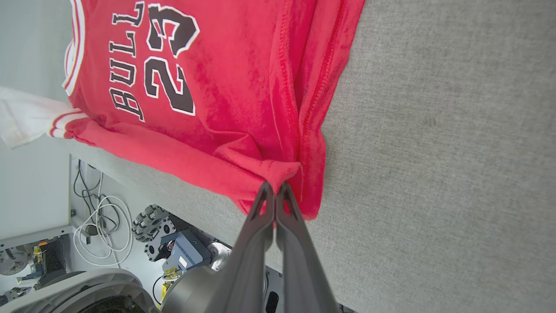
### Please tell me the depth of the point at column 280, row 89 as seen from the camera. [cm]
about 14.3 centimeters

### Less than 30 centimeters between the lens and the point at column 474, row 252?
yep

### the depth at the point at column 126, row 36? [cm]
about 22.5 centimeters

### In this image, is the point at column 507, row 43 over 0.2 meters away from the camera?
nope

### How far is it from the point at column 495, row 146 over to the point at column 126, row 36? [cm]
about 32.8 centimeters

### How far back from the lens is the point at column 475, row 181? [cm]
about 11.9 centimeters

